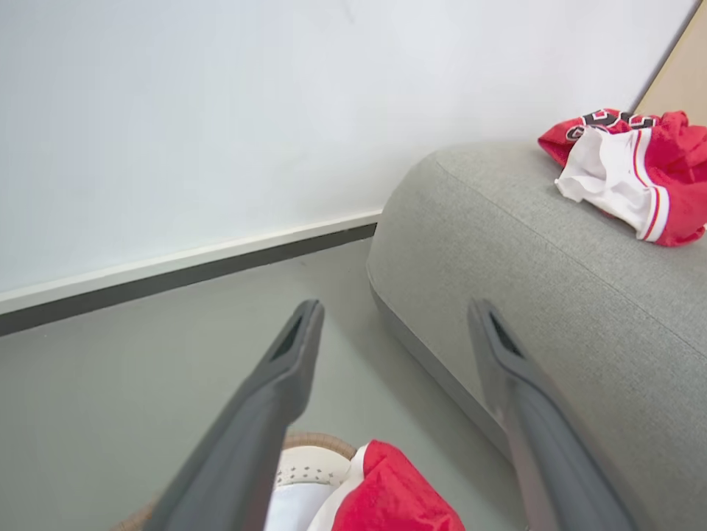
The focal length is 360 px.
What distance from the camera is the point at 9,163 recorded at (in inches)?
16.37

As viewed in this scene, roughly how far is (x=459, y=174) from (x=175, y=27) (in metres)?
0.368

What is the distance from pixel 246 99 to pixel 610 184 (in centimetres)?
47.6

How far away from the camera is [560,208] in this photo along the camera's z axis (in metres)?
0.385

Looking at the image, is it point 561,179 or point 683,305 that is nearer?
point 683,305

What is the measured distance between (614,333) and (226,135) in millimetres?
543

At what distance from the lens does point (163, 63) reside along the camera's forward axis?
44.1 cm

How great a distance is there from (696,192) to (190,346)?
26.53 inches

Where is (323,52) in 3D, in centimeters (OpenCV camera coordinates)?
(-4.2, -31.2, 54.2)

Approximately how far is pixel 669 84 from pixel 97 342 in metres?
1.819

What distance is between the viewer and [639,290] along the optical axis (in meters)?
0.315

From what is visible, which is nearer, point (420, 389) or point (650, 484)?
point (650, 484)

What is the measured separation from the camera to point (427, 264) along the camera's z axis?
46.4 cm

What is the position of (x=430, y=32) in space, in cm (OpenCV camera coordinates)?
(13.3, -40.1, 61.8)

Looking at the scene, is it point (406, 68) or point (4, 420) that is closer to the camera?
point (4, 420)

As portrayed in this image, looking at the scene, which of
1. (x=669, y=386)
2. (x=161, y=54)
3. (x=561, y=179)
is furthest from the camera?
(x=161, y=54)

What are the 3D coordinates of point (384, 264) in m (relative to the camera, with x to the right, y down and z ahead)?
(0.048, -0.001, 0.538)

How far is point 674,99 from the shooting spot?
118.2 cm

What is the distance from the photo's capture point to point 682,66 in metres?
1.141

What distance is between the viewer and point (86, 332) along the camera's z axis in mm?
552

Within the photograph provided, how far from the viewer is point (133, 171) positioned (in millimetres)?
497

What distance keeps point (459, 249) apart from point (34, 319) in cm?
60.0

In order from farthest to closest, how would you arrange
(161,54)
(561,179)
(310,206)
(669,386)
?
(310,206) > (161,54) > (561,179) > (669,386)
